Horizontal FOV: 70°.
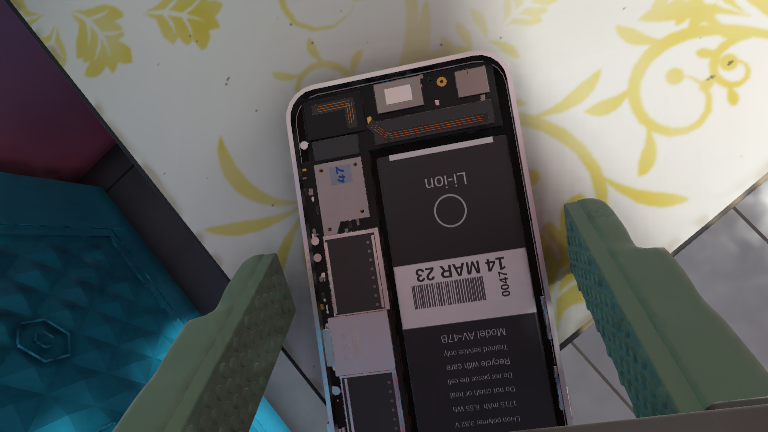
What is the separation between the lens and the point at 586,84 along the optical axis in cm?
15.6

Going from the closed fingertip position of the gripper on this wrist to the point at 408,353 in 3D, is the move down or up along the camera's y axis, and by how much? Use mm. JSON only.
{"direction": "down", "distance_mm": 27}

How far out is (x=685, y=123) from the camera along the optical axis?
15.1 centimetres

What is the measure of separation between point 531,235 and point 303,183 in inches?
2.70

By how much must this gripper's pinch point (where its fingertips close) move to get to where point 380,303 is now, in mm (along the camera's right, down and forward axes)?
(-11, 13, 7)

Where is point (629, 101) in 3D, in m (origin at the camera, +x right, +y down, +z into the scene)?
(0.069, -0.032, 0.154)

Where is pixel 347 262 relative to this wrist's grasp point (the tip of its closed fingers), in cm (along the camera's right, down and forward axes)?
(-2.1, 0.2, 1.0)

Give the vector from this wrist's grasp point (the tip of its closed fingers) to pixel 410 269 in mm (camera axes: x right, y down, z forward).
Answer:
(-3, 3, 6)

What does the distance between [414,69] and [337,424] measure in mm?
106

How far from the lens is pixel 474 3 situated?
16.3 centimetres

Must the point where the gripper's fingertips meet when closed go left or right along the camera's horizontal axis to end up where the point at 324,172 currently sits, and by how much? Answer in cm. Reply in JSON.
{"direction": "left", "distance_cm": 2.8}

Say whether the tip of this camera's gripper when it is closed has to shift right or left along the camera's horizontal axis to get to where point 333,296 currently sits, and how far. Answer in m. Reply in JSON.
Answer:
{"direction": "left", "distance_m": 0.025}

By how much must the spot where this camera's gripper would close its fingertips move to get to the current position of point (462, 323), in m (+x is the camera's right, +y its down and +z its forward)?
(0.012, 0.018, 0.003)

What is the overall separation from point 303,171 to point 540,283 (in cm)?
7.7

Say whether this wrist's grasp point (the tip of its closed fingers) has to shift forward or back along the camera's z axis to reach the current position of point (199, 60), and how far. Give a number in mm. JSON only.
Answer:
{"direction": "forward", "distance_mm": 26}

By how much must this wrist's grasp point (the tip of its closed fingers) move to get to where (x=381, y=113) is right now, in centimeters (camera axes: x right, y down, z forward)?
(-1.1, -4.2, 1.0)

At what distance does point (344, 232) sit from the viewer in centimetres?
16.3

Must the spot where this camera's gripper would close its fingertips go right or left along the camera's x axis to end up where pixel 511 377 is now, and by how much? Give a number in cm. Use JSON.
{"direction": "right", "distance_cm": 2.5}

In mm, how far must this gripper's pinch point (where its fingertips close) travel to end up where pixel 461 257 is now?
12

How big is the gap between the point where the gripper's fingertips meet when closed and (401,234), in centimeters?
1.1
